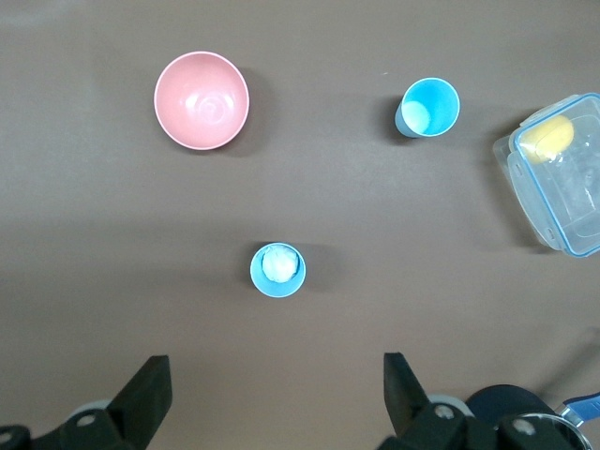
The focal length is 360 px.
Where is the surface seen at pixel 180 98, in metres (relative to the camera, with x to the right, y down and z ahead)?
(-0.179, -0.188, 0.531)

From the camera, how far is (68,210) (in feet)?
1.889

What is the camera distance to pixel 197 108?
21.39 inches

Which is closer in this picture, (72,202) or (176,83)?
(176,83)

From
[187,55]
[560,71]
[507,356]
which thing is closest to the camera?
[187,55]

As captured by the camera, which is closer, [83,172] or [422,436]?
[422,436]

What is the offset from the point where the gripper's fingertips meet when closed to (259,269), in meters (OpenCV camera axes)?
(-0.056, 0.007, 0.401)

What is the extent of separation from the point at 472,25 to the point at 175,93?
45.2 cm

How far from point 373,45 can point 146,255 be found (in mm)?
481

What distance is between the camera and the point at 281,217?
572 mm

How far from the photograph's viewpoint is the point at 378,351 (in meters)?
0.591

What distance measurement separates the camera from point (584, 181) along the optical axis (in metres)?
0.495

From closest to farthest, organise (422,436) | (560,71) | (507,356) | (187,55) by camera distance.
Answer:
(422,436), (187,55), (560,71), (507,356)

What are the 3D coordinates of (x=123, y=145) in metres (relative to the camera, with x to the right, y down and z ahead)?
(-0.280, -0.126, 0.565)

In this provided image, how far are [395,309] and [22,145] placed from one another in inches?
25.44

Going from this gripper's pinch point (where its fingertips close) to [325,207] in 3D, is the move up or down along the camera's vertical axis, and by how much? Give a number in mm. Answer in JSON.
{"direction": "up", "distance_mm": 89}

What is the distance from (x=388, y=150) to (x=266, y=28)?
26.1cm

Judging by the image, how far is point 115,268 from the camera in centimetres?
58.4

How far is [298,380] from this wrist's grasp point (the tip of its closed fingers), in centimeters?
47.6

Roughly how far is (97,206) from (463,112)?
0.590 meters

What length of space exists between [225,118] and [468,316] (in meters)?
0.493

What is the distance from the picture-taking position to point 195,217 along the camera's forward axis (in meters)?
0.574

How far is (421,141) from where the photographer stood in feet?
1.826

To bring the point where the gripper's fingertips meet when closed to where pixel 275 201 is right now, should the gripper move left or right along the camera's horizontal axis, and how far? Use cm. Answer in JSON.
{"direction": "left", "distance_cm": 3.2}

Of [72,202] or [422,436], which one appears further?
[72,202]

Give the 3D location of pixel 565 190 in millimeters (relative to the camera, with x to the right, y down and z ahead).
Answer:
(358, -48, 488)

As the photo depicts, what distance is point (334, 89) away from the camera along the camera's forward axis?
1.808 ft
